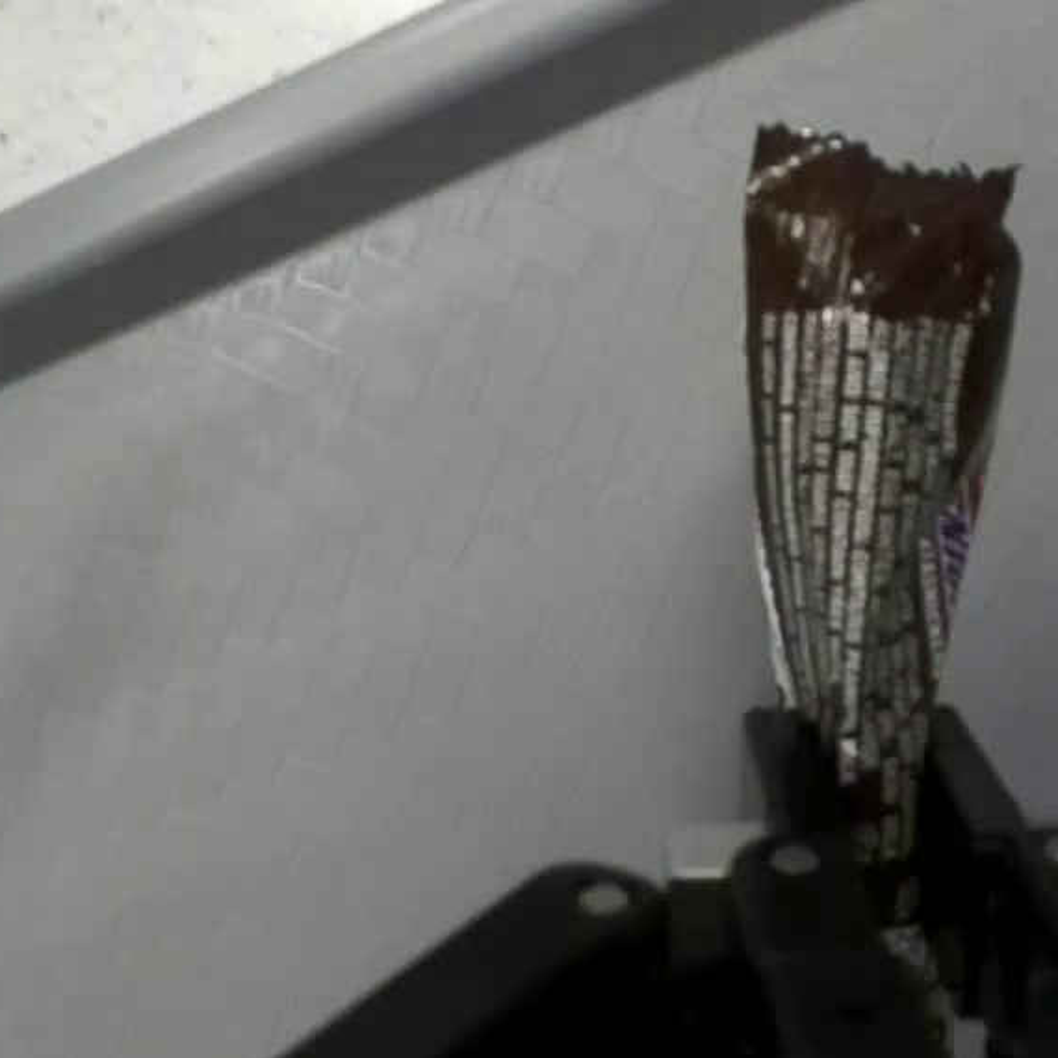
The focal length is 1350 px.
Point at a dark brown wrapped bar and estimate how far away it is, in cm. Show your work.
Position in the image: (867, 466)
Edge pixels: (756, 496), (977, 496)
Apparent size = 977 − 756 = 221 px
Physical size ≈ 2.3 cm
Depth = focal length × physical size / apparent size = 1350 × 2.3 / 221 = 14.0 cm
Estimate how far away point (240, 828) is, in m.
0.238
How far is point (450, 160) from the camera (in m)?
0.202
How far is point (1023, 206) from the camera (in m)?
0.201
